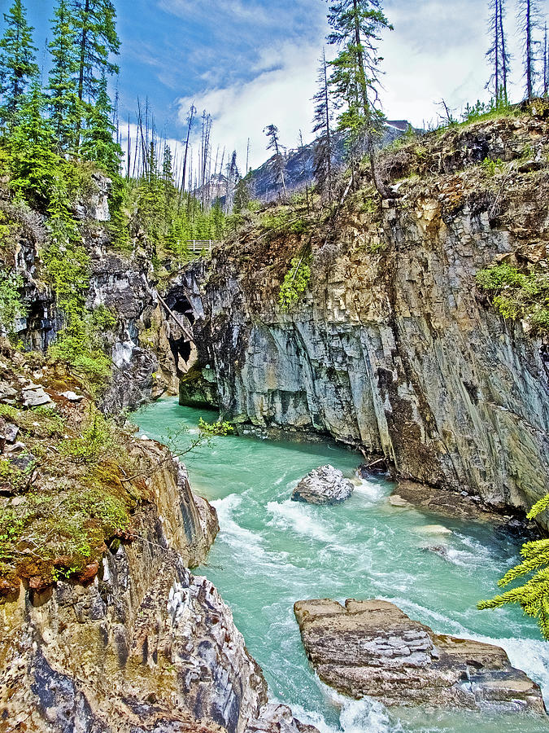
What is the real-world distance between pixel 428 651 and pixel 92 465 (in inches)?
238

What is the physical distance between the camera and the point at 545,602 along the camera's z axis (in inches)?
85.3

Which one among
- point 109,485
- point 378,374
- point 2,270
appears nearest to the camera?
point 109,485

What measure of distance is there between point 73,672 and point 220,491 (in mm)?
9711

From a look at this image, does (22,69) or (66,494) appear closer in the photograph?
(66,494)

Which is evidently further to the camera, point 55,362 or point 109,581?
point 55,362

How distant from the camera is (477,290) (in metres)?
10.3

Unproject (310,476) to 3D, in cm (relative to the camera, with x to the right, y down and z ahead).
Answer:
(119, 366, 1288)

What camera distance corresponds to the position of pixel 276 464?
52.3 feet

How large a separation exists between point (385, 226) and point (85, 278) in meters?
11.9

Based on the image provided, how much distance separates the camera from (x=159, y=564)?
568cm

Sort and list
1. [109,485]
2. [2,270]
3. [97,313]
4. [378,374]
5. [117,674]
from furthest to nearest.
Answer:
[97,313] > [378,374] > [2,270] > [109,485] > [117,674]

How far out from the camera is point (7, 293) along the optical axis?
31.9 ft

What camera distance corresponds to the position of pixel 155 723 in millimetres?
3855

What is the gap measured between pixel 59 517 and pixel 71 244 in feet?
45.7

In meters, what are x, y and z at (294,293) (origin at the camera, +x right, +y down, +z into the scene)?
(0.84, -3.12, 16.59)

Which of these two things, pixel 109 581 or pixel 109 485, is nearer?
pixel 109 581

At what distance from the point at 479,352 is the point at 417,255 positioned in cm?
358

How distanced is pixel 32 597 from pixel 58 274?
500 inches

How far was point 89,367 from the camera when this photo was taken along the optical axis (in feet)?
42.0

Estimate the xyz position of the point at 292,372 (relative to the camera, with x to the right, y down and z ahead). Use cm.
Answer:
(86, 29, 1856)

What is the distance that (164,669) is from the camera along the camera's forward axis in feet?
14.9

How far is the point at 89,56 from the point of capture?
65.3ft
